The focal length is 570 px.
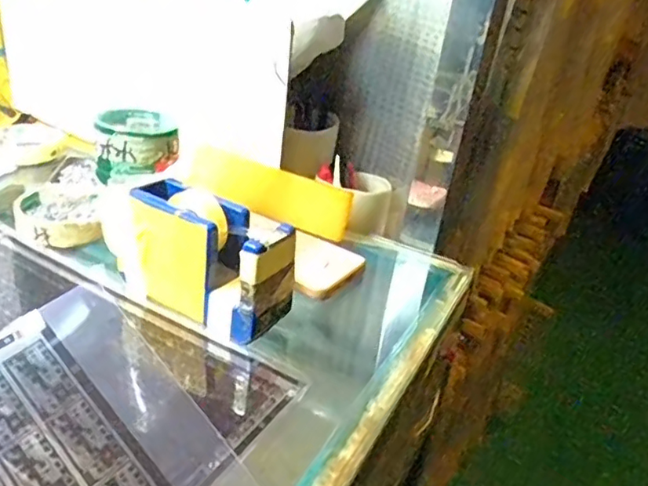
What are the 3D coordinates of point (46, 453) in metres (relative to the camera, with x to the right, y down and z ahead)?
(-0.119, 0.090, 0.246)

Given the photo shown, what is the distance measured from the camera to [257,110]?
0.586m

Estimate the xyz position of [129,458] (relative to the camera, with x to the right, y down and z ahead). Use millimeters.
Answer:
(-84, 93, 248)

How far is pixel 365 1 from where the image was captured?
23.73 inches

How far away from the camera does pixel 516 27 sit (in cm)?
53.1

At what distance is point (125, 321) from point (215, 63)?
328 mm

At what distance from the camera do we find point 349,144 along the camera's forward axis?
0.684m

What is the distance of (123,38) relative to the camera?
0.686 metres

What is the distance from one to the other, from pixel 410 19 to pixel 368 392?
391 mm

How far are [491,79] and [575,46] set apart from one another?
89mm

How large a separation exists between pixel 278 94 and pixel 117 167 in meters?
0.183

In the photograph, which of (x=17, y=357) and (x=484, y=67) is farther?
(x=484, y=67)

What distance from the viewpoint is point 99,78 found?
2.340 feet

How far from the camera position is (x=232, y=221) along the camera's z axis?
401mm

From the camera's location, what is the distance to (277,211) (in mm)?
613

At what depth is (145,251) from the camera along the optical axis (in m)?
0.413

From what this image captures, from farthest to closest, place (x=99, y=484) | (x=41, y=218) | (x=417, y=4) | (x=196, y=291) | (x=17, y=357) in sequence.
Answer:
(x=417, y=4) > (x=41, y=218) > (x=196, y=291) > (x=17, y=357) > (x=99, y=484)

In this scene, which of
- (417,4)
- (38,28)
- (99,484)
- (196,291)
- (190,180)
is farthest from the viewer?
(38,28)

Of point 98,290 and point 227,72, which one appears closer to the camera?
point 98,290

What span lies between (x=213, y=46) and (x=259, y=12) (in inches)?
2.69

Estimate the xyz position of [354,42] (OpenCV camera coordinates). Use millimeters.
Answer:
(34, -221, 632)

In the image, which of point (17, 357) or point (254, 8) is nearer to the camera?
point (17, 357)

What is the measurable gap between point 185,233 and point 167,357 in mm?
82
